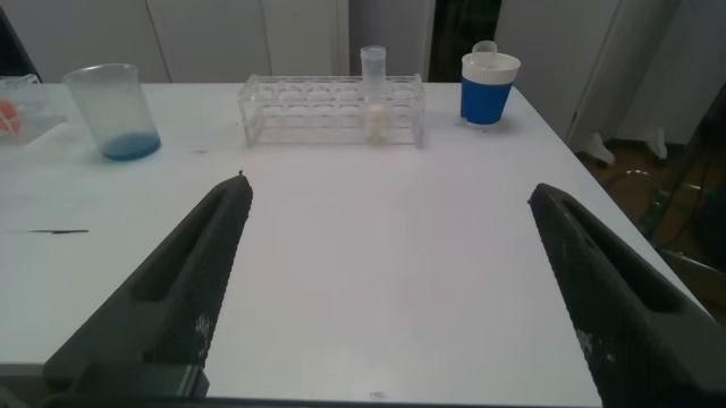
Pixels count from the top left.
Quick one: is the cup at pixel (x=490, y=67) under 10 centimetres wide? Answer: yes
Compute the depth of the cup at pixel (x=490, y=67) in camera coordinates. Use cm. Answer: 50.1 centimetres
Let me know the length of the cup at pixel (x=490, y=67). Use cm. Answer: 10.6 centimetres
